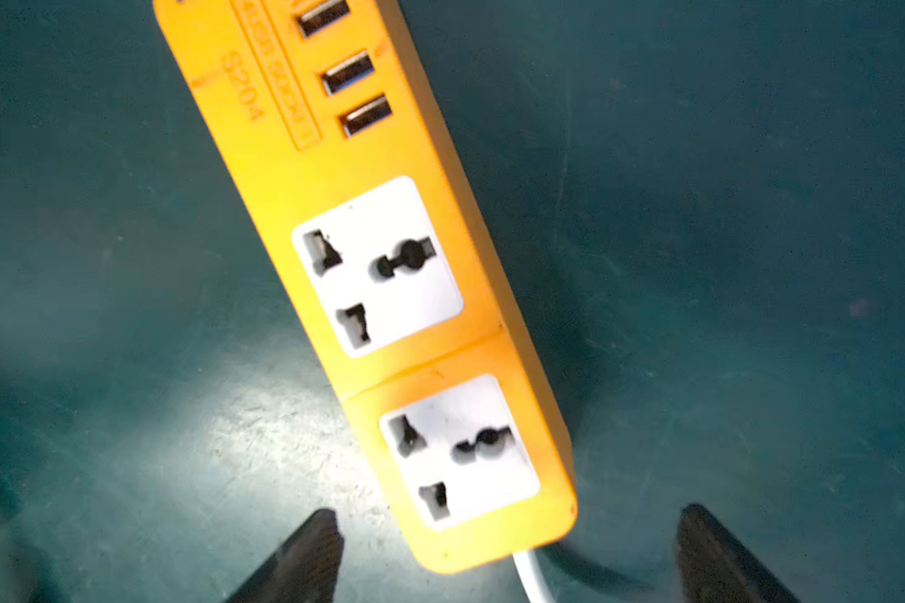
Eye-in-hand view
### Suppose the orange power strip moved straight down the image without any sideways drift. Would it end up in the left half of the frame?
yes

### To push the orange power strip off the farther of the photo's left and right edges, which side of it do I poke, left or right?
left

